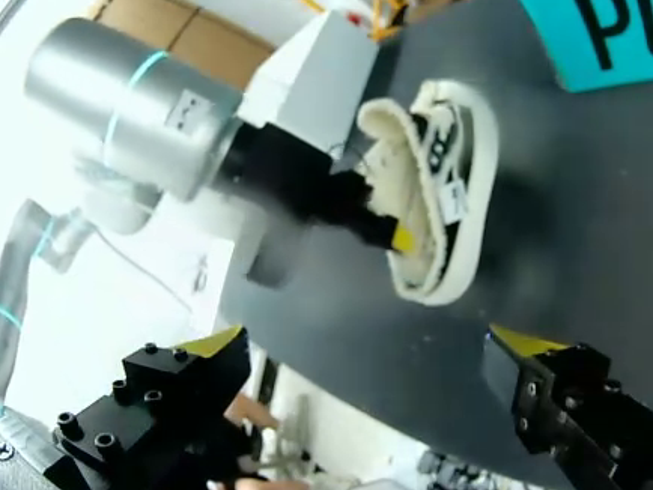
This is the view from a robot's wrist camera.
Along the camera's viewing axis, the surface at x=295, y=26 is 1759 mm out.
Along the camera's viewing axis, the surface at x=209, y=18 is 1364 mm out.
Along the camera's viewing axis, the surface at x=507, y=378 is 80 mm out.
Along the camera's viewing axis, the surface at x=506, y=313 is 247 mm out.
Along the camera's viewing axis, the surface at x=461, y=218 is 275 mm out.
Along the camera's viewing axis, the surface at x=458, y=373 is 267 mm out.
